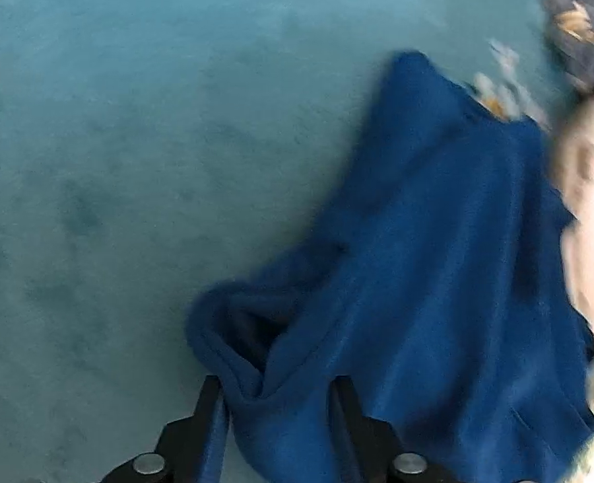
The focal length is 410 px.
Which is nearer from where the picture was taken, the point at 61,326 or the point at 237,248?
the point at 61,326

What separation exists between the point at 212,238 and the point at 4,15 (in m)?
0.15

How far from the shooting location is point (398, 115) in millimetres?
218

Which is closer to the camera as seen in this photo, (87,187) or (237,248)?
(87,187)

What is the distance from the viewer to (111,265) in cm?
17.1

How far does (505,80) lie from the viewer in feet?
0.92

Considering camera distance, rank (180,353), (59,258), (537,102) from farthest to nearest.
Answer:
1. (537,102)
2. (180,353)
3. (59,258)

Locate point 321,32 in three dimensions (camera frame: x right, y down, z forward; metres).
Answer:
(0.015, -0.116, 0.203)

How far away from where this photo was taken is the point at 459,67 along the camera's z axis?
25.3 cm

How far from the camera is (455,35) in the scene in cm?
24.9

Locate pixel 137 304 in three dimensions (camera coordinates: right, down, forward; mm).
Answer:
(-75, 29, 178)

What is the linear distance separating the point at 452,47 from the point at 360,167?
0.421 feet

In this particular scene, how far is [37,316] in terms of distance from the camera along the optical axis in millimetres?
156

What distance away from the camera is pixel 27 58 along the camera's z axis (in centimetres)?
14.0

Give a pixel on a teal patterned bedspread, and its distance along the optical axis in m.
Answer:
(78, 94), 0.154 m

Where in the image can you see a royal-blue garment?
(435, 253)

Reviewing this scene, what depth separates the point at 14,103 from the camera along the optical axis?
14.1cm

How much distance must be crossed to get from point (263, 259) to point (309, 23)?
5.17 inches

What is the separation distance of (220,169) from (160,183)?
0.03 m
